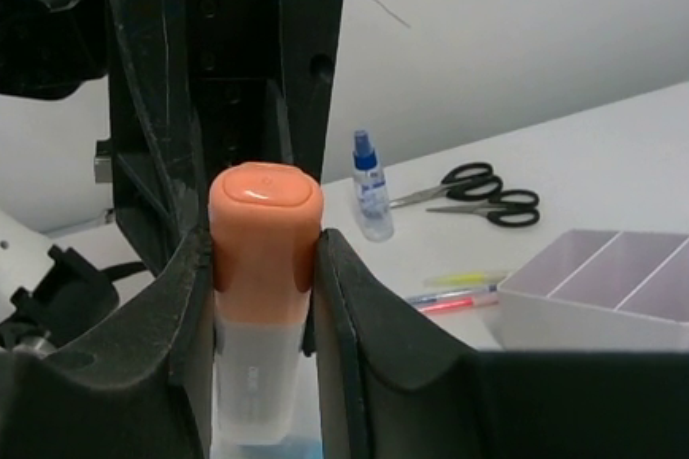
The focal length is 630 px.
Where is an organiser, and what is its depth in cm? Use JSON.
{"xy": [608, 291], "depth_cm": 45.4}
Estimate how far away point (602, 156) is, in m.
0.689
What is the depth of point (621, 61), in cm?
84.8
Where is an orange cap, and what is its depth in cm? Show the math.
Location: (265, 207)
Endpoints: (266, 164), (266, 323)
Size in pixels = 323 − 164 = 159 px
Real size ≈ 3.5 cm
Depth = focal length × real size / size in pixels = 630 × 3.5 / 159 = 13.9 cm
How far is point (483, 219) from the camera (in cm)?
65.0
